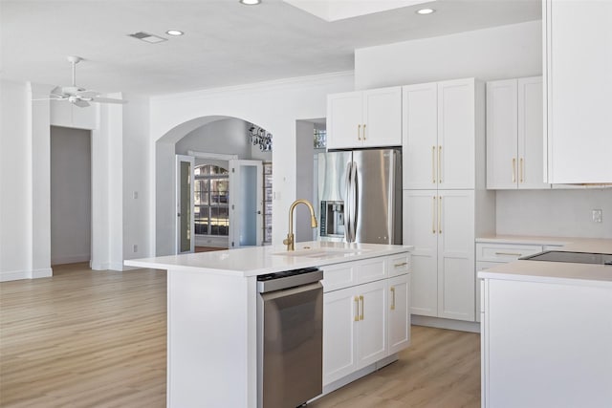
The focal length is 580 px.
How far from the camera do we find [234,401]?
110 inches

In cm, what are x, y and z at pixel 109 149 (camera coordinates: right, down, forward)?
(-316, -88, 930)

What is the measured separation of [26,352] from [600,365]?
4.00m

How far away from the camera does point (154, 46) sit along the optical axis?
6.17 m

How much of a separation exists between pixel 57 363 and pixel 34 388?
550 millimetres

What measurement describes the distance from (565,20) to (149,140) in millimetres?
8264

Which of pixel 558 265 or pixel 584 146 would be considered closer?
pixel 584 146

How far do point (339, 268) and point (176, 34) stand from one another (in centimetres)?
340

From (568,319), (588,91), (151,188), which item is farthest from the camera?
(151,188)

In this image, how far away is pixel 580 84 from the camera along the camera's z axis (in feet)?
6.72

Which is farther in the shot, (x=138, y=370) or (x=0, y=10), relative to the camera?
(x=0, y=10)

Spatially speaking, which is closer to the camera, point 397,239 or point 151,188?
point 397,239

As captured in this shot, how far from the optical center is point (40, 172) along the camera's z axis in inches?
330

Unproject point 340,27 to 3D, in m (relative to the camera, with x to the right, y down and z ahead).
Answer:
(0.33, -1.65, 5.39)

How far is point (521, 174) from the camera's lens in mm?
5086

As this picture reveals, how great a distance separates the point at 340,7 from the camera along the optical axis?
5.14 meters

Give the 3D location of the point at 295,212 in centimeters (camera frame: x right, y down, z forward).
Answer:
(-15, 12, 781)

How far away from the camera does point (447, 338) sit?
4938 mm

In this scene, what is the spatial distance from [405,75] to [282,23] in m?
1.43

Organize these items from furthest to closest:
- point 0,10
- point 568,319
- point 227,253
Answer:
1. point 0,10
2. point 227,253
3. point 568,319

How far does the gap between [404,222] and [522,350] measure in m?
2.97

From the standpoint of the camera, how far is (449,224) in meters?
5.25

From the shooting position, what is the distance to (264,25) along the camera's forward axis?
535cm
